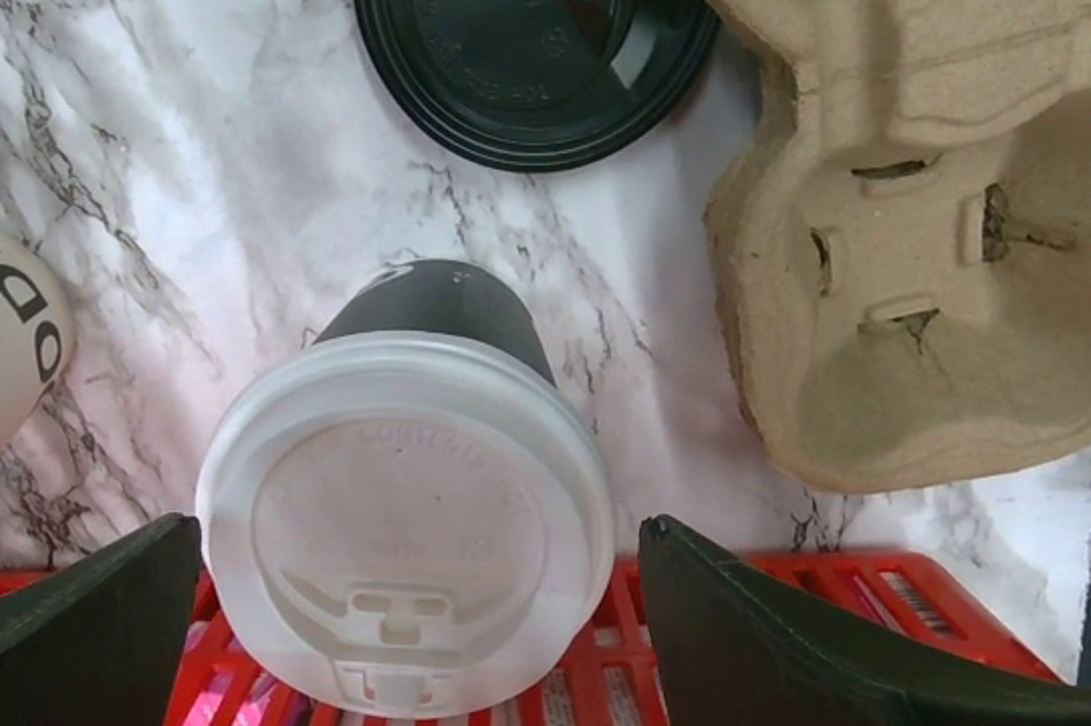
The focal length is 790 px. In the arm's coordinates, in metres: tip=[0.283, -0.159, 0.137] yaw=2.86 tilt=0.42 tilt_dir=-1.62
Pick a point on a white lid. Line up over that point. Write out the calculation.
White lid: at (402, 503)
Going straight down, the gripper lands at: (420, 522)
Gap right in the picture: about -0.004 m
Gap up in the picture: about 0.004 m
Picture right, in the arm's axes = (cos(yaw), sin(yaw)) = (cos(2.86), sin(2.86)) = (-0.961, 0.278)
Picture up, in the arm's axes = (-sin(yaw), cos(yaw)) = (-0.278, -0.961)
Move = gap right * picture right + gap up * picture up = -0.004 * (-0.961, 0.278) + 0.004 * (-0.278, -0.961) = (0.003, -0.005) m
Target = tip + move = (0.283, -0.159) + (0.003, -0.005) = (0.286, -0.164) m
Length of the move = sqrt(0.003^2 + (-0.005)^2) = 0.006 m
Lined up before the move (within 0.02 m)? 0.006 < 0.02, so yes
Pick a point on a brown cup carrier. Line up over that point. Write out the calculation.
Brown cup carrier: at (900, 224)
Going straight down, the gripper lands at: (420, 522)
Gap right in the picture: about 0.119 m
Gap up in the picture: about 0.038 m
Picture right, in the arm's axes = (cos(yaw), sin(yaw)) = (cos(2.86), sin(2.86)) = (-0.961, 0.278)
Picture up, in the arm's axes = (-sin(yaw), cos(yaw)) = (-0.278, -0.961)
Move = gap right * picture right + gap up * picture up = 0.119 * (-0.961, 0.278) + 0.038 * (-0.278, -0.961) = (-0.125, -0.003) m
Target = tip + move = (0.283, -0.159) + (-0.125, -0.003) = (0.158, -0.162) m
Length of the move = sqrt((-0.125)^2 + (-0.003)^2) = 0.125 m
Lined up before the move (within 0.02 m)? 0.125 >= 0.02, so no
